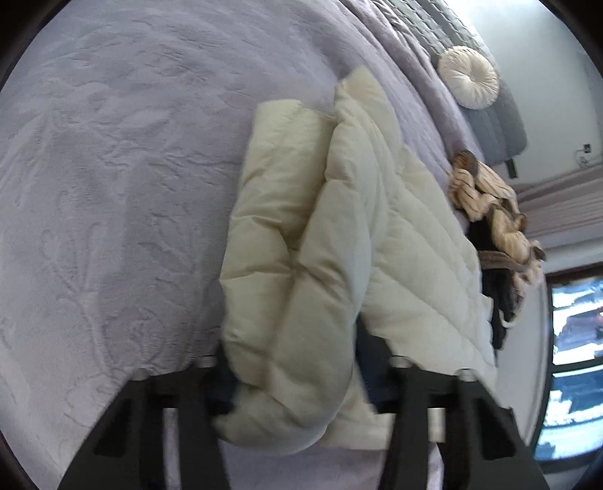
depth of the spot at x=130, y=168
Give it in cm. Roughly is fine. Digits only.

9

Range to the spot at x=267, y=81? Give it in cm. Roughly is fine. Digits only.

15

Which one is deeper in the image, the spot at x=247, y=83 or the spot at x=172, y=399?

spot at x=247, y=83

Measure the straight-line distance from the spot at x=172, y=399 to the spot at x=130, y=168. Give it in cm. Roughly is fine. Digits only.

11

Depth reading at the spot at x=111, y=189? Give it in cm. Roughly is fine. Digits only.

8

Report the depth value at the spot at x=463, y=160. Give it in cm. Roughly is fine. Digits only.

51

